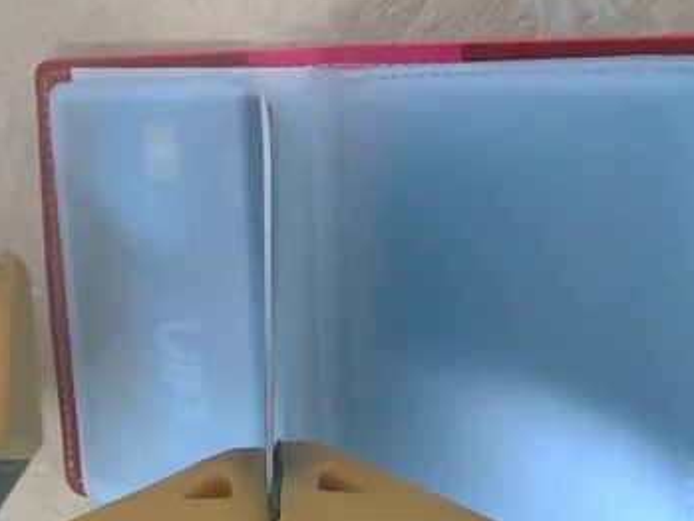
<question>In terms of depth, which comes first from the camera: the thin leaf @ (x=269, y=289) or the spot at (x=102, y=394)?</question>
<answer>the thin leaf @ (x=269, y=289)</answer>
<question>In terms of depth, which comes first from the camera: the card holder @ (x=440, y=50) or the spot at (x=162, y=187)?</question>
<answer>the card holder @ (x=440, y=50)</answer>
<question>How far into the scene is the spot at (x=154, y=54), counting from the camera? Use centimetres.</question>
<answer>15.4 centimetres</answer>
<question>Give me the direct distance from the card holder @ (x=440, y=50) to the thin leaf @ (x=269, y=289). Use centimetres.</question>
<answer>5.1 centimetres</answer>
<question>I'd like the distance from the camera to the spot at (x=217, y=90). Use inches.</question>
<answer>5.4 inches</answer>
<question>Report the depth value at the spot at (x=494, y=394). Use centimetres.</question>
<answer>12.2 centimetres</answer>
